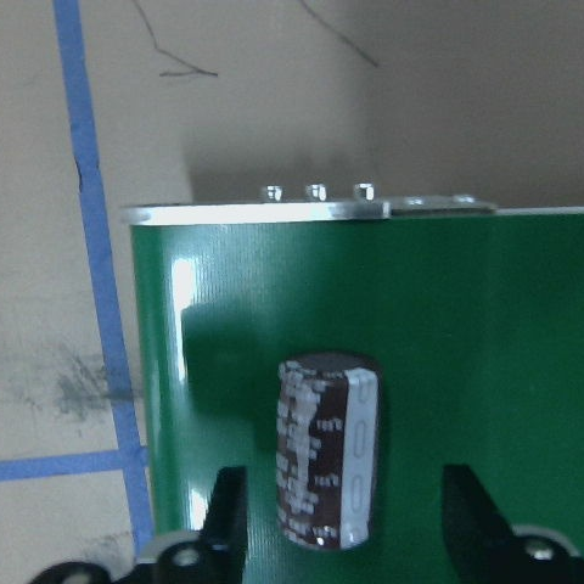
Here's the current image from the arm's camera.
fingertips → the capacitor @ (329, 394) - 0.029 metres
